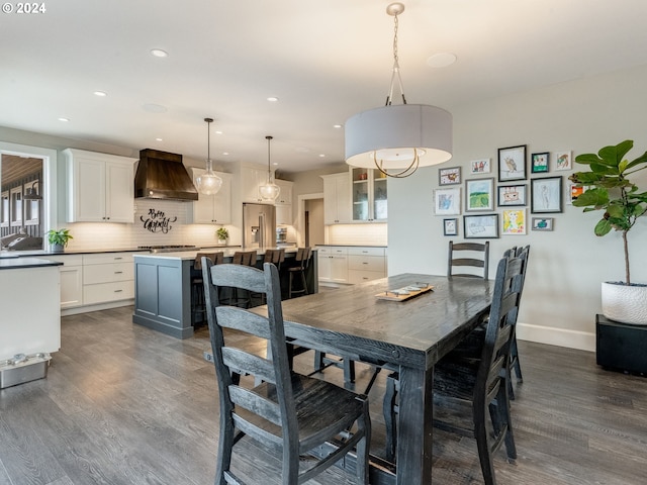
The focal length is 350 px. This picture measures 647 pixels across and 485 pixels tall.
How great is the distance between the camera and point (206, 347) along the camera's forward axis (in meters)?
3.58

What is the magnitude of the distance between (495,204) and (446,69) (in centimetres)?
154

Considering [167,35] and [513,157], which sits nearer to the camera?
[167,35]

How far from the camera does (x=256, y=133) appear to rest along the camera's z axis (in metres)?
5.26

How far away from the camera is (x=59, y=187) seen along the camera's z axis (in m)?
5.30

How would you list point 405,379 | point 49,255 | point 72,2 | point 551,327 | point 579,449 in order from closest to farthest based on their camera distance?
point 405,379 < point 579,449 < point 72,2 < point 551,327 < point 49,255

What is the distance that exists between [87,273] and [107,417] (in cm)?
365

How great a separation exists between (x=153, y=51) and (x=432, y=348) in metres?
3.07

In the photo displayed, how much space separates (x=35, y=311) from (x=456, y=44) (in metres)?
4.08

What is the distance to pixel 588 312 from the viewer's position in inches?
132

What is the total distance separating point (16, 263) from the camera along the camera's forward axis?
296 cm

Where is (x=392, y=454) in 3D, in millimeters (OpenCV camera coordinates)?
(339, 1037, 1714)

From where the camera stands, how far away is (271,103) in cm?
403

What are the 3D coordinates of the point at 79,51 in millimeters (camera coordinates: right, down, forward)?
(-1971, -1547, 2826)

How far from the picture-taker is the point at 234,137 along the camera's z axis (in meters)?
5.47

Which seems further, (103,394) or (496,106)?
(496,106)

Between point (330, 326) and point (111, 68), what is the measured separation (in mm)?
3160

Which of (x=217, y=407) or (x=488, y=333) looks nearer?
(x=488, y=333)

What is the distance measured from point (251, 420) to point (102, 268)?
5002mm

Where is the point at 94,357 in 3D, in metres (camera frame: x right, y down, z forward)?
(-2.15, 1.08, 3.28)

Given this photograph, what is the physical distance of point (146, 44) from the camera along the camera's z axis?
276 cm

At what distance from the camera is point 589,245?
11.0ft

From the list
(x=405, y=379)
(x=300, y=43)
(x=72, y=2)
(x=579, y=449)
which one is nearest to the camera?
(x=405, y=379)
